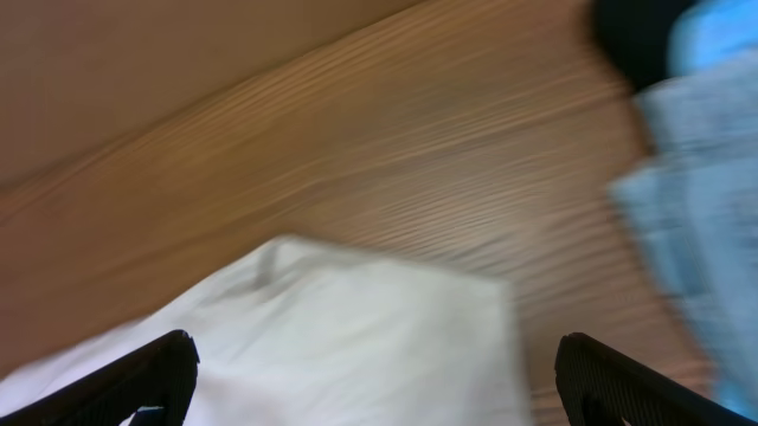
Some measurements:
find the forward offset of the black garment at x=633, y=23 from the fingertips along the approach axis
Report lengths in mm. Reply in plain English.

Projected onto the approach axis, the distance from the fingertips to the black garment at x=633, y=23 comes to 260mm.

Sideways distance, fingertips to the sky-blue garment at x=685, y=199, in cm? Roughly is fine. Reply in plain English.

Laterally, the sky-blue garment at x=685, y=199 lies away from the gripper tips by 20cm right.

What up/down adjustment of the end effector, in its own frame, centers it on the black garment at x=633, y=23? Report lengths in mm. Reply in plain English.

In the tool frame, the vertical correction needed to align with the black garment at x=633, y=23 is 82mm up.

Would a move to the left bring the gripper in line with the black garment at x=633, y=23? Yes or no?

No.

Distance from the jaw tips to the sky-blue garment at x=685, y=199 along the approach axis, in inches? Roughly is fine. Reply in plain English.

For the fingertips to be even with the sky-blue garment at x=685, y=199, the arm must advance 6in.

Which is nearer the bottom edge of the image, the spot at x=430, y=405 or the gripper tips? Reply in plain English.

The spot at x=430, y=405 is nearer the bottom of the image than the gripper tips.

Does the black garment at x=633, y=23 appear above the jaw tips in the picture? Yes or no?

Yes.

